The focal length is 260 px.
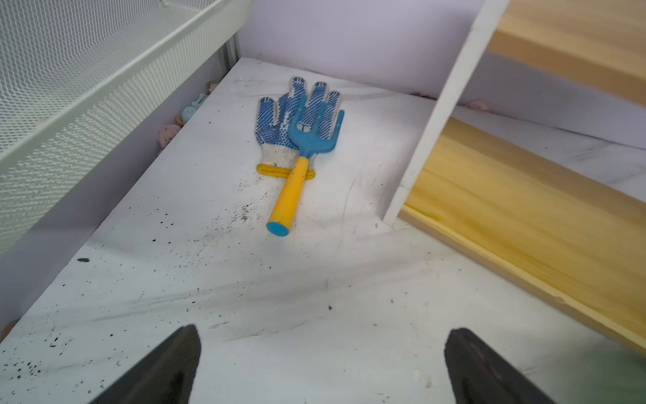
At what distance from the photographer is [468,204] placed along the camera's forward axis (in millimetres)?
294

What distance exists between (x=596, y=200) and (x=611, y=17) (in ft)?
0.77

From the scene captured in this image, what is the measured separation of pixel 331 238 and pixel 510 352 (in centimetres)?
19.9

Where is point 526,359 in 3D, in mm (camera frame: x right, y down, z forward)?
(191, 138, 243)

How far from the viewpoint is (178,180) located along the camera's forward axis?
1.074ft

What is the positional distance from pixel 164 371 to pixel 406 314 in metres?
0.23

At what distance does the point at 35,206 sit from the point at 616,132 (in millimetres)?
717

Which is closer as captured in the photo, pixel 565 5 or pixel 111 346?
pixel 565 5

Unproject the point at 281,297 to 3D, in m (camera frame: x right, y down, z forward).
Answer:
(-0.041, 0.087, 0.259)

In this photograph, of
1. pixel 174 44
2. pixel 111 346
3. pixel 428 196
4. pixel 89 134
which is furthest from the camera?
pixel 428 196

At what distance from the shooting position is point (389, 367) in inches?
9.13

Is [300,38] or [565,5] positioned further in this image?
[300,38]

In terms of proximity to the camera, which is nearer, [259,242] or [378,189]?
[259,242]

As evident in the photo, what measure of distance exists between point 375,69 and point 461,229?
1.044ft

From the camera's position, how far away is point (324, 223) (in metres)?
0.31

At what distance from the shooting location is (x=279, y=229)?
0.28 m

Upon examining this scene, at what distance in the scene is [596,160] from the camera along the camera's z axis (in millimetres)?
415

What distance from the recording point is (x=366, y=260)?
11.28 inches

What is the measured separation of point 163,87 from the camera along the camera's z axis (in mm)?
184

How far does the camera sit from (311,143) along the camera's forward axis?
36.3cm

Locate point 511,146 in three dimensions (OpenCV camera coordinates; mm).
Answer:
(265, -73, 358)

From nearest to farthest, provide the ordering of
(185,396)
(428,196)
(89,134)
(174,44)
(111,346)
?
(185,396)
(89,134)
(174,44)
(111,346)
(428,196)

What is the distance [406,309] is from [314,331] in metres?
0.09
